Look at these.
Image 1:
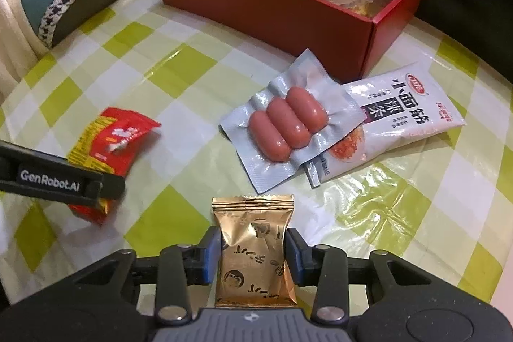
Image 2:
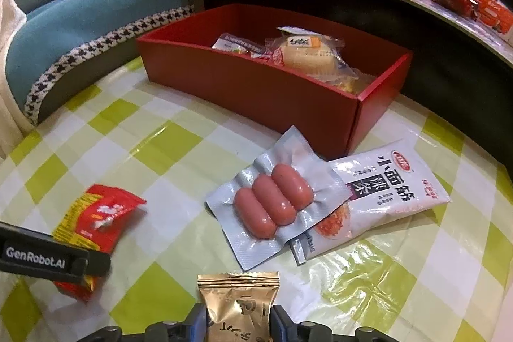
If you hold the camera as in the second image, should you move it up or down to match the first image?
down
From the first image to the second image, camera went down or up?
up
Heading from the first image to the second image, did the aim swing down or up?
up
